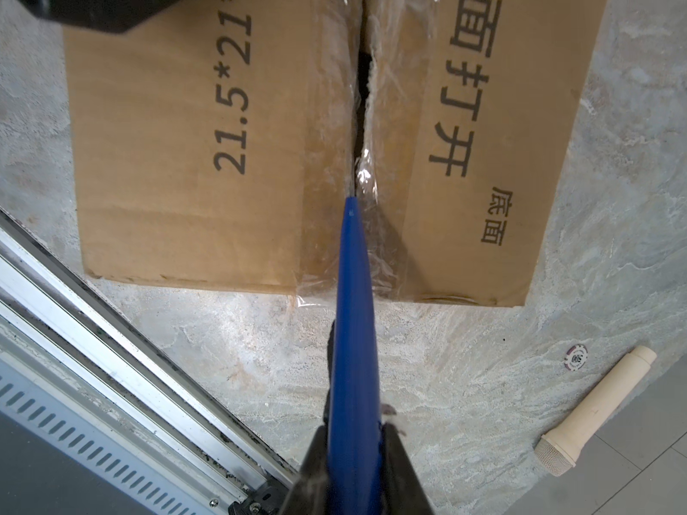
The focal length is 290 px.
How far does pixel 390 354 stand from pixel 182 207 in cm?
29.8

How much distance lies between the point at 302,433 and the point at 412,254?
0.306m

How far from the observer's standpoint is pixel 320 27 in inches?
4.80

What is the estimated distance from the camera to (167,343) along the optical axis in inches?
11.81

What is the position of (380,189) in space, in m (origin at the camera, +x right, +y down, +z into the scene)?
(0.017, -0.029, 0.137)

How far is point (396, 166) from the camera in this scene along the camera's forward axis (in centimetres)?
13.5

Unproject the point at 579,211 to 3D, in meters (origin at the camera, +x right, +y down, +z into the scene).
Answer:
(0.310, -0.055, 0.377)

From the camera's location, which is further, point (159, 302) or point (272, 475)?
point (272, 475)

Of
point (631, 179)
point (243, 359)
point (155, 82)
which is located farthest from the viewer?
point (631, 179)

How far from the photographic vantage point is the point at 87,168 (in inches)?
4.52

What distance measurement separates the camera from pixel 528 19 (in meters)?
0.129

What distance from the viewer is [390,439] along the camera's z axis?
0.246 ft

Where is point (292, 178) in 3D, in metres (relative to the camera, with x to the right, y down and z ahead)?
(-0.022, -0.031, 0.129)

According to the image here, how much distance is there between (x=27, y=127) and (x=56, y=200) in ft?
0.179

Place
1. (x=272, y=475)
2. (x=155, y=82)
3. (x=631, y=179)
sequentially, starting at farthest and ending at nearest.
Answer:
(x=631, y=179) > (x=272, y=475) > (x=155, y=82)

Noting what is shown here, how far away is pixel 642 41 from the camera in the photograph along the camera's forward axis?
1.147ft

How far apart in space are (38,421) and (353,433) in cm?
39.1

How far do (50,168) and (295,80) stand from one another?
0.863ft

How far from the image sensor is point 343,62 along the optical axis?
127 mm

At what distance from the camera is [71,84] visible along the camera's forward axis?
0.353 feet

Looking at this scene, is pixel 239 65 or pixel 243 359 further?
pixel 243 359

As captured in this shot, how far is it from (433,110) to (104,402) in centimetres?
38.6

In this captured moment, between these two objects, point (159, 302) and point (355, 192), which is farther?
point (159, 302)
